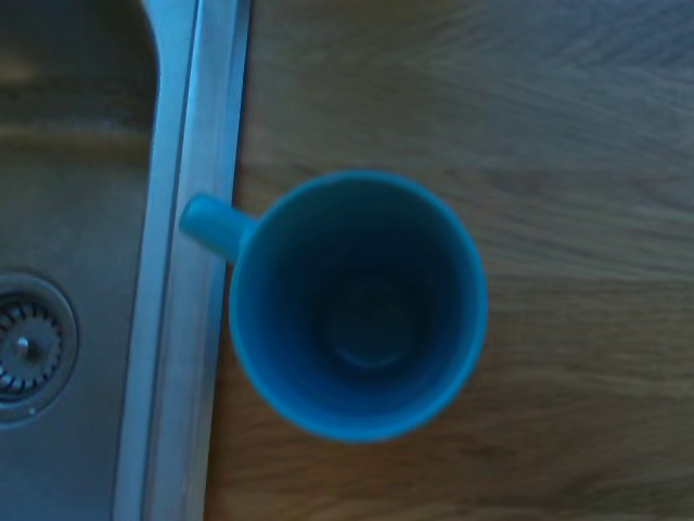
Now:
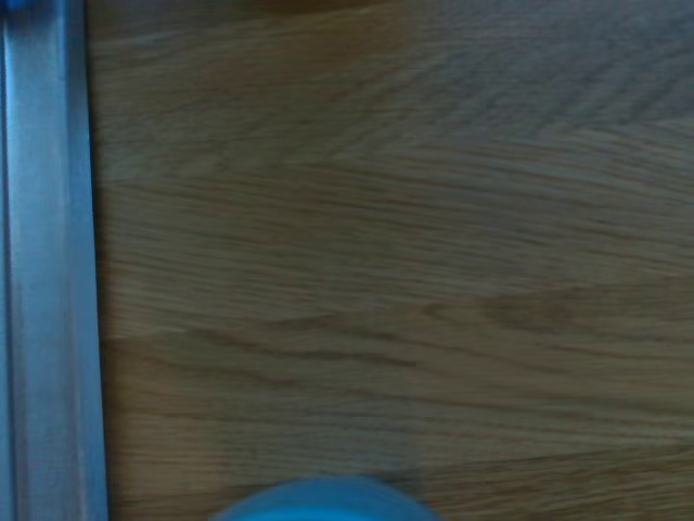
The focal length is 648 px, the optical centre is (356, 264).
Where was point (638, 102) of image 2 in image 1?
[608, 54]
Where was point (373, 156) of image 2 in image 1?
[428, 66]
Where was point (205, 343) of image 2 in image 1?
[301, 171]
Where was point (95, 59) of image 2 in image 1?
out of view
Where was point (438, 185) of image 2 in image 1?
[468, 90]
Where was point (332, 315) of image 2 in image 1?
[385, 164]
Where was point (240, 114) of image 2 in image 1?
[345, 27]
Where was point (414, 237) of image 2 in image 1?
[447, 122]
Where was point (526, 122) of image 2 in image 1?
[532, 57]
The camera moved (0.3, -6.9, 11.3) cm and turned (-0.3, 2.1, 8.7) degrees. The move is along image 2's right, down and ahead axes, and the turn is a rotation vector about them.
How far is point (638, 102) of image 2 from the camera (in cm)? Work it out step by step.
In image 1: (608, 54)
Lens distortion: small
Without the rotation = (608, 54) rotated by (0.3, -2.1, -8.7) degrees = (547, 19)
Shift in x = 547 − 638 = -91 px
Pixels from centre = 547 − 356 = 191 px
Depth = (focal length × move right − pixels from centre × move ahead) ÷ shift = (648 × 0.3 − 191 × 11.3) ÷ (-91) = (194.4 − 2158.3) ÷ (-91) = -1963.9 ÷ (-91) = 21.6 cm
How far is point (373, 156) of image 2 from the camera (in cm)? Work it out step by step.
In image 1: (428, 66)
Lens distortion: small
Without the rotation = (428, 66) rotated by (0.3, -2.1, -8.7) degrees = (373, 56)
Shift in y = 56 − 156 = -100 px
Pixels from centre = 56 − 264 = -208 px
Depth = (focal length × move down − pixels from centre × move ahead) ÷ shift = (648 × (-6.9) − (-208) × 11.3) ÷ (-100) = (-4471.2 − (-2350.4)) ÷ (-100) = -2120.8 ÷ (-100) = 21.2 cm
